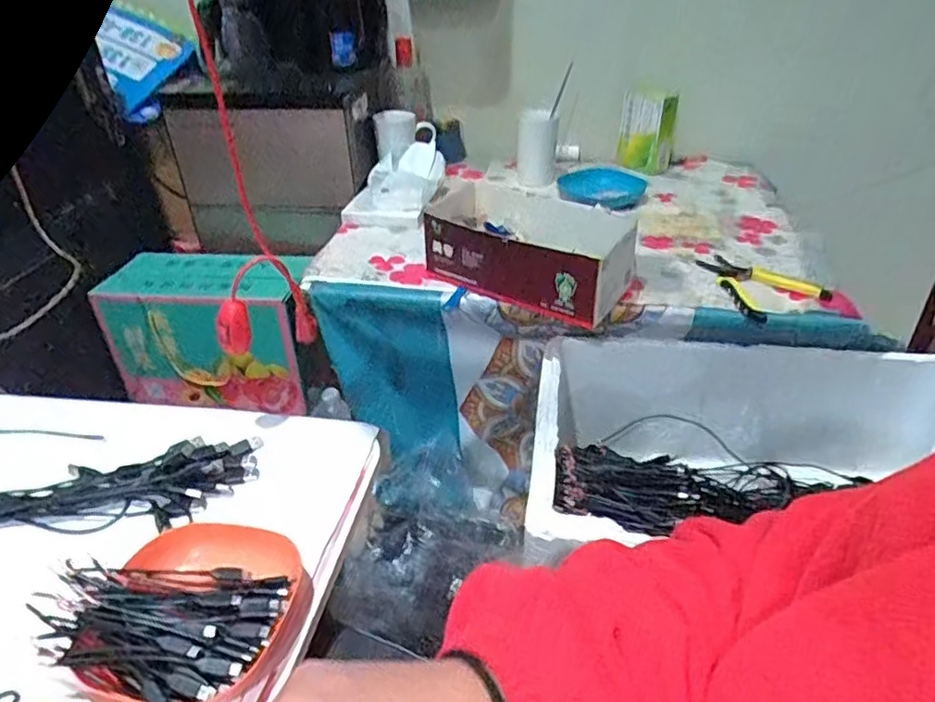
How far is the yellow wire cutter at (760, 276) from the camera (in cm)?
81.4
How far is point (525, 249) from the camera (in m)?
0.775
